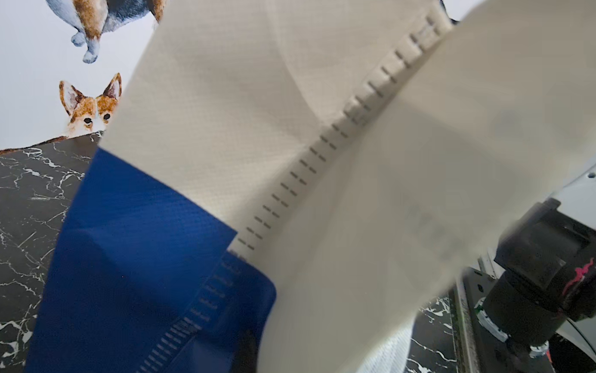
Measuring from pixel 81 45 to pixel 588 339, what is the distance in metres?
0.888

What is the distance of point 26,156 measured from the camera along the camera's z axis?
41.9cm

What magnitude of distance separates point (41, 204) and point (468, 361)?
0.544 metres

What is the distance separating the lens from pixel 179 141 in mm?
61

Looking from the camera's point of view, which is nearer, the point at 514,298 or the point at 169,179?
the point at 169,179

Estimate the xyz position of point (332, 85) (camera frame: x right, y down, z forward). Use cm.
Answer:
(0.7, -2.0, 6.1)

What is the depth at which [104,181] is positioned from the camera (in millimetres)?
61

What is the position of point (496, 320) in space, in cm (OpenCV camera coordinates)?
(22.3, 14.4, 36.9)

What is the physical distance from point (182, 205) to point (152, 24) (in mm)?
755

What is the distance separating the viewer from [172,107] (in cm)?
5.8

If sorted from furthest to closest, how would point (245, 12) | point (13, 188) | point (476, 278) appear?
point (476, 278) → point (13, 188) → point (245, 12)

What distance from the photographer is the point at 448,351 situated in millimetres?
346

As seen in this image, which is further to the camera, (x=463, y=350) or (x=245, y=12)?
(x=463, y=350)

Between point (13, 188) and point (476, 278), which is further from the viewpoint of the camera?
point (476, 278)

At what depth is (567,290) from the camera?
0.308 meters

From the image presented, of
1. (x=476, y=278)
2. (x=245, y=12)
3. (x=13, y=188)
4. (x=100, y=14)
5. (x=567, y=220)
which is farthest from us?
(x=100, y=14)

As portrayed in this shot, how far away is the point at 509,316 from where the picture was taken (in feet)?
1.177

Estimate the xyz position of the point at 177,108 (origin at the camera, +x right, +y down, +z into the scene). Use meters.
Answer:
(-0.026, -0.016, 0.059)

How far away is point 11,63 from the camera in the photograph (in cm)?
40.7

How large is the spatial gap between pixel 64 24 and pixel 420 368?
72.3 centimetres

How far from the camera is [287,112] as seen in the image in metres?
0.062

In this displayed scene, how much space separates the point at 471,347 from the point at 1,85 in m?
0.748

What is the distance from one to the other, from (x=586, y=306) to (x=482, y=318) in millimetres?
98
